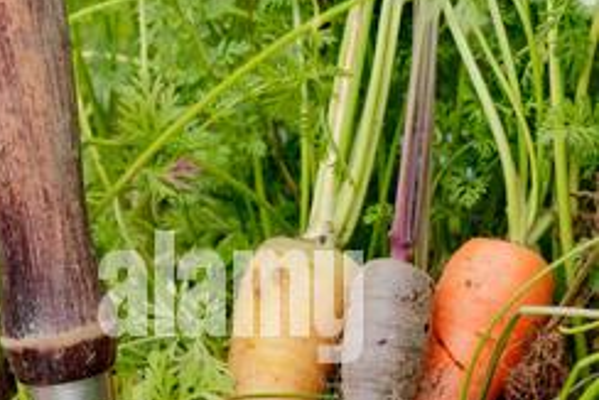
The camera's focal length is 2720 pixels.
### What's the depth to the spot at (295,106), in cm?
The camera is 73 cm from the spot at (295,106).

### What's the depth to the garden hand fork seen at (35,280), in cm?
The camera is 68 cm from the garden hand fork seen at (35,280).

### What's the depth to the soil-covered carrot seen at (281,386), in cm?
The camera is 73 cm from the soil-covered carrot seen at (281,386).

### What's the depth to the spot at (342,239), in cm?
The camera is 74 cm from the spot at (342,239).

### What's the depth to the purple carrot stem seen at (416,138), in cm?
The camera is 72 cm from the purple carrot stem seen at (416,138).

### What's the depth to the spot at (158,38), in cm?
The camera is 76 cm from the spot at (158,38).

